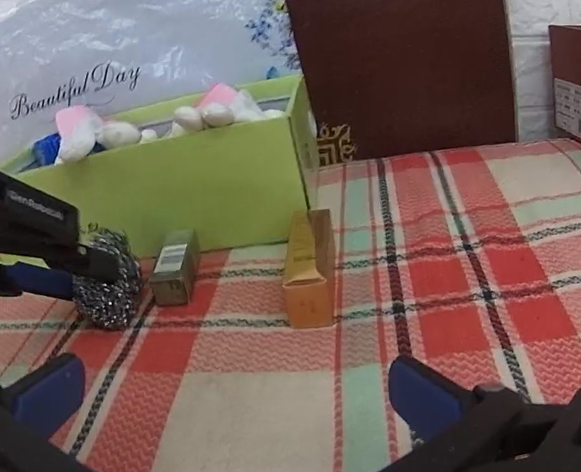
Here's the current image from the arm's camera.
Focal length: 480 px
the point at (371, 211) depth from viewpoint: 34.7 cm
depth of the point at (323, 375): 21.8 cm
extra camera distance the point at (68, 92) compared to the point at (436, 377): 34.0 cm
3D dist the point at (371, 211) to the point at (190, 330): 16.0 cm
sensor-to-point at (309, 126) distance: 39.6 cm
